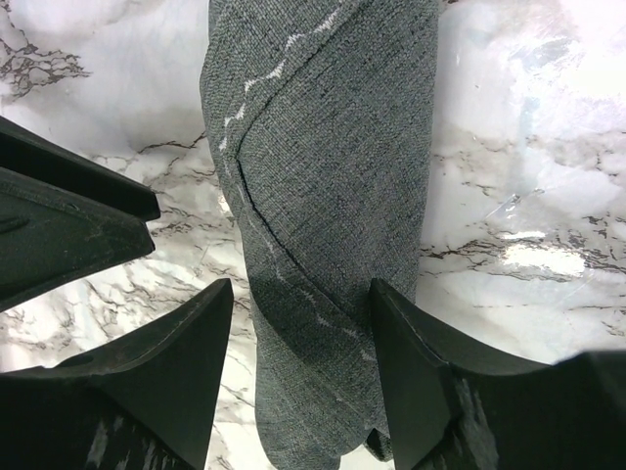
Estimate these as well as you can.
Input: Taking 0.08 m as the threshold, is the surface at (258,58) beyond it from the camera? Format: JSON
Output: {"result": true}
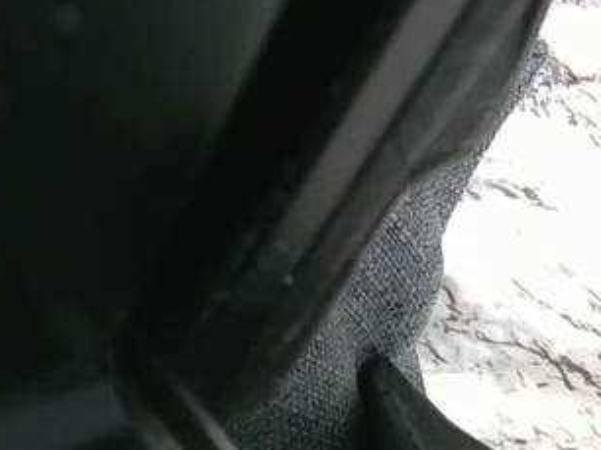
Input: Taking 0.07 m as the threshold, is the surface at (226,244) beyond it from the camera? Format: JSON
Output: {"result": false}
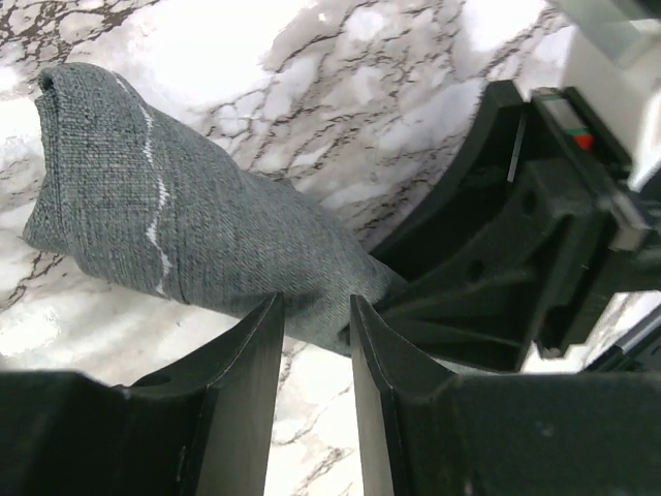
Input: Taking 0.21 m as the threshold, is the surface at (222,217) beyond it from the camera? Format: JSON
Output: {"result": false}
